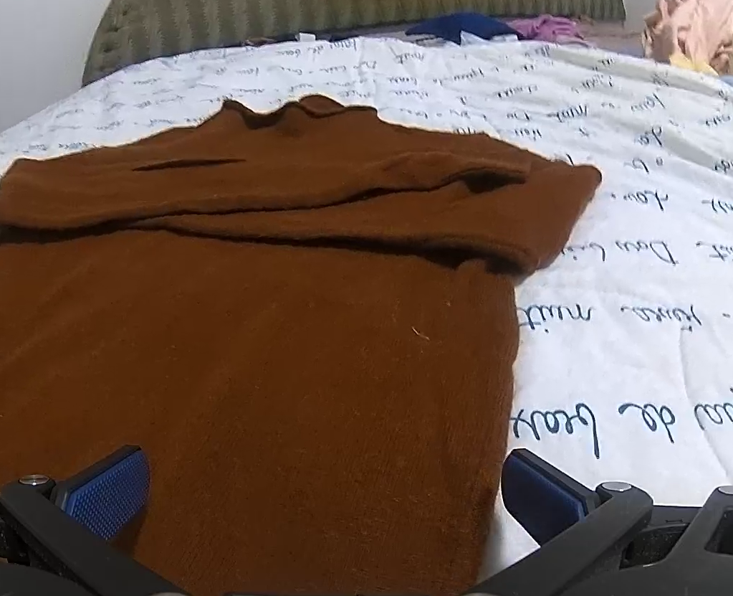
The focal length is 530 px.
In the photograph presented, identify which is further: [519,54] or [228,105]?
[519,54]

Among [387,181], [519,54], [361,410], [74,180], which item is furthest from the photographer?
[519,54]

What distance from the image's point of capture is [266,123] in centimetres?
47.6

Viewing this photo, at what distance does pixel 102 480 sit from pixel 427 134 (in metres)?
0.398

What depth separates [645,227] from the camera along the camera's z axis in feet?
0.998

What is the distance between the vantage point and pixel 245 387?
7.92 inches

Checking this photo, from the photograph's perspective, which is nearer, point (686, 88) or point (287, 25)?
point (686, 88)

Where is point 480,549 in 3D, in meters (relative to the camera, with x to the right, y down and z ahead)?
(0.034, 0.073, 0.142)

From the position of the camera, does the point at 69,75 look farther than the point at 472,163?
Yes

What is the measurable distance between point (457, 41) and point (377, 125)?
815 mm

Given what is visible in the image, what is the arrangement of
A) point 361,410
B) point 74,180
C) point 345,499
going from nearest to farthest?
point 345,499 < point 361,410 < point 74,180

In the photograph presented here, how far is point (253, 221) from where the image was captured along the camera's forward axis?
1.039 feet

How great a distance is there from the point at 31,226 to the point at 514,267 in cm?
31.7

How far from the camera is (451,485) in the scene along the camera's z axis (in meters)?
0.160

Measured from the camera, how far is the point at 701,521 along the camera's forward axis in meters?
0.072

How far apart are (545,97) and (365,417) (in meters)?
0.464

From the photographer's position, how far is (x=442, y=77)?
2.018ft

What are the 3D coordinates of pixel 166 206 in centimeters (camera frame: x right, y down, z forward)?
(-13.1, -6.2, 33.3)

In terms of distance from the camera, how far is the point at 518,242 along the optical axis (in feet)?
0.865

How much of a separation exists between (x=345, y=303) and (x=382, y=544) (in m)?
0.126

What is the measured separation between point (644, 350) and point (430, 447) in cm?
11.4

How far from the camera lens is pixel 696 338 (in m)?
0.218

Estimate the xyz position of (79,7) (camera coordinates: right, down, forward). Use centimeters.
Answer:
(-69.4, -73.8, 105.2)
